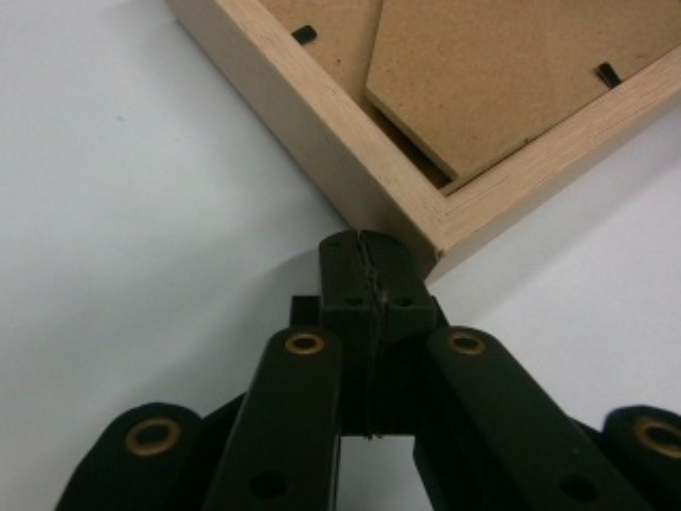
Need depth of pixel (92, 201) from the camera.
11.5 centimetres.

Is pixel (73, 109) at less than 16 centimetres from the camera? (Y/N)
Y.

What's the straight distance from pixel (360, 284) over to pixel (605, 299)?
7.5 centimetres.

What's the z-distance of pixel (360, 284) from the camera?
7.7 centimetres.

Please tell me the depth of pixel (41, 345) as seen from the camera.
9.9 centimetres.

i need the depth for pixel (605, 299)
11.9 centimetres.

